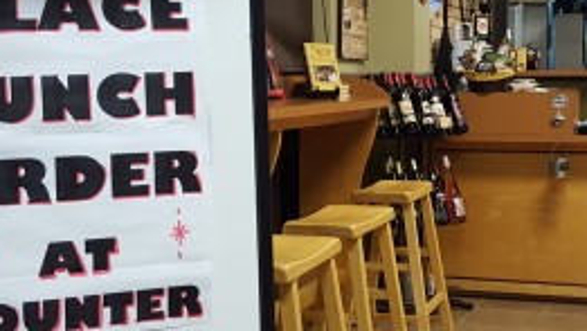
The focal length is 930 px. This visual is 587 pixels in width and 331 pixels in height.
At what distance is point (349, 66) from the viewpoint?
14.8ft

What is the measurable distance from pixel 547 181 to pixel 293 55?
1.39 metres

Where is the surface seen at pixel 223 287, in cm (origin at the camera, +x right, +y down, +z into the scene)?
(-9, 15, 118)

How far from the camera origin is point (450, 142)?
4512 mm

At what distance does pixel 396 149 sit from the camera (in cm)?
459

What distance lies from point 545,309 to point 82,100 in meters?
3.66

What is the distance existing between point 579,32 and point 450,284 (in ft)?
9.00

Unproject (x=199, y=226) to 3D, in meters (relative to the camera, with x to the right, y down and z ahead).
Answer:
(-0.12, 0.07, 1.16)

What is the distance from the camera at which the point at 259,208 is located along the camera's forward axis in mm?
1188

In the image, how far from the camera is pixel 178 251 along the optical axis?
115 centimetres

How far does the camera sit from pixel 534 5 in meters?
6.59

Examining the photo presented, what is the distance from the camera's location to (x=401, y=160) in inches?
176

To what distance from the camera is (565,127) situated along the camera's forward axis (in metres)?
4.34

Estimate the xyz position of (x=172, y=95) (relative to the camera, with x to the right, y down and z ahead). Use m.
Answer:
(-0.15, -0.09, 1.14)

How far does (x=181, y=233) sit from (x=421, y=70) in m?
3.71

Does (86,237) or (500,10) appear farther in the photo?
(500,10)

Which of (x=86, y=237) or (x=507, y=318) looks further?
(x=507, y=318)

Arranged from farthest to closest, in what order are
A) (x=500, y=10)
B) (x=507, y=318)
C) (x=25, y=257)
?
(x=500, y=10) → (x=507, y=318) → (x=25, y=257)

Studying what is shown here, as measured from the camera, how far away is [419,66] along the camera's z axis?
15.5 feet

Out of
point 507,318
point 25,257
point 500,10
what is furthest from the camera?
point 500,10

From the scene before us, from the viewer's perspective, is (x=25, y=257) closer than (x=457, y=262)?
Yes

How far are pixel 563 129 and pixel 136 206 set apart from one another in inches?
139

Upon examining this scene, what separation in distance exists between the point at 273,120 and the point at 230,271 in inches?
54.4
